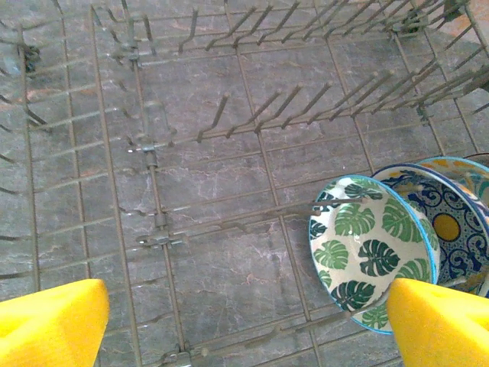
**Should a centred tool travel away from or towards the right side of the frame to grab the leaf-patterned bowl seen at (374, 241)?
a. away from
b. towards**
b. towards

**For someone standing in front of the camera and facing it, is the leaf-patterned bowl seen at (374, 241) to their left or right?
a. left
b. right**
a. left

